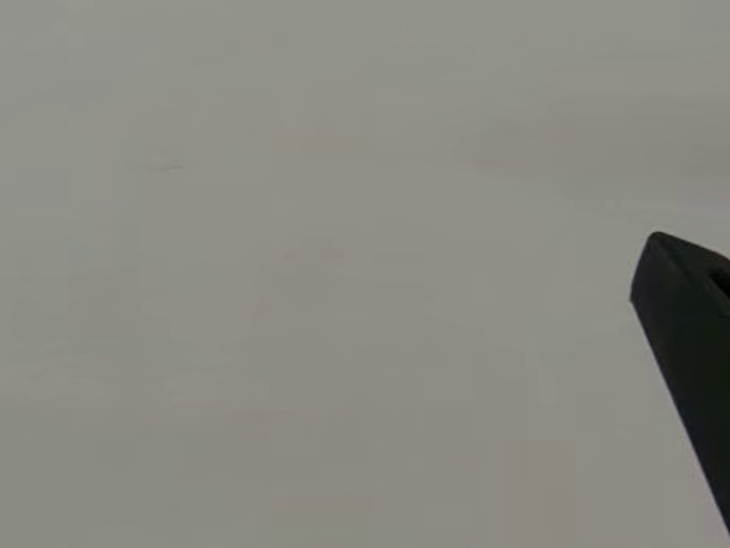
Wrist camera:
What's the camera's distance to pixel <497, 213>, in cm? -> roughly 33 cm
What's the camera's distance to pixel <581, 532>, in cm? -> roughly 24 cm
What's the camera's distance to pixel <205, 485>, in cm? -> roughly 23 cm
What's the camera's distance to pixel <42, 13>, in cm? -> roughly 42 cm
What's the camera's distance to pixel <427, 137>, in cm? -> roughly 37 cm
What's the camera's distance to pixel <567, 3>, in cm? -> roughly 47 cm
